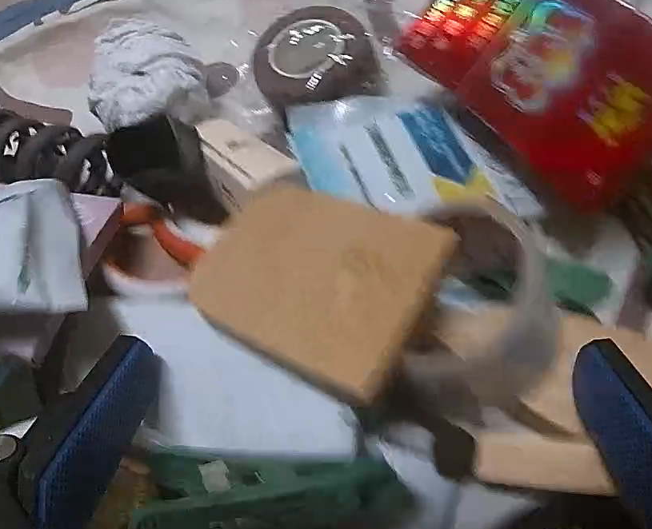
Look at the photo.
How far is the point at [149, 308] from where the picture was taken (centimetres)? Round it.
About 12 cm.

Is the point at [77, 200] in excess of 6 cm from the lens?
Yes.

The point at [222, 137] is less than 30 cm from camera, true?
Yes.

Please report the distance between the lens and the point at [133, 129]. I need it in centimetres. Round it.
About 14 cm.

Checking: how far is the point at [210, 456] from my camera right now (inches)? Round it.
About 4 in.

